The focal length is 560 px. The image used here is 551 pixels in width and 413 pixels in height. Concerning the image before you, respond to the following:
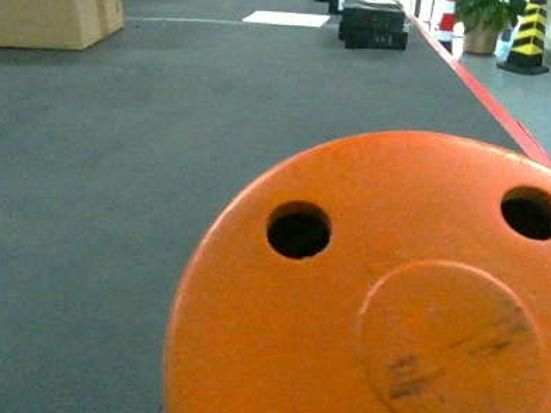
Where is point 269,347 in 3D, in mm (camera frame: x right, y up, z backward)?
(-1, -17, -69)

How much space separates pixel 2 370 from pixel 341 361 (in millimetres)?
394

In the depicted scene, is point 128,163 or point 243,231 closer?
point 243,231

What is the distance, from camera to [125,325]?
436 mm

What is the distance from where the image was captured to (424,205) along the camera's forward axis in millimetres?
77

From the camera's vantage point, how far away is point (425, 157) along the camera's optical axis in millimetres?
81

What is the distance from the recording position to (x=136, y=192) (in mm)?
637

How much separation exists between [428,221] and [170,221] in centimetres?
52.0

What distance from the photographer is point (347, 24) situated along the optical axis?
123.0 cm

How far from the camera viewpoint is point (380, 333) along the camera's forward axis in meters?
0.068

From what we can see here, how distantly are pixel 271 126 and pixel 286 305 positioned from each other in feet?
2.542

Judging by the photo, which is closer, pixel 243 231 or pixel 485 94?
pixel 243 231

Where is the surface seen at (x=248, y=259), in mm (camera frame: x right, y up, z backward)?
(-4, -7, -75)

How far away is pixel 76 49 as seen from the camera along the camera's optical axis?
47.00 inches

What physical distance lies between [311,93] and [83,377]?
69.3 cm

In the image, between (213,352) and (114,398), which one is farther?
(114,398)

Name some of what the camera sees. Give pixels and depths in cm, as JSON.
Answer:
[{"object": "orange cap", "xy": [446, 356], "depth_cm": 6.5}]

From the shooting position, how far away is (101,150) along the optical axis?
740 mm
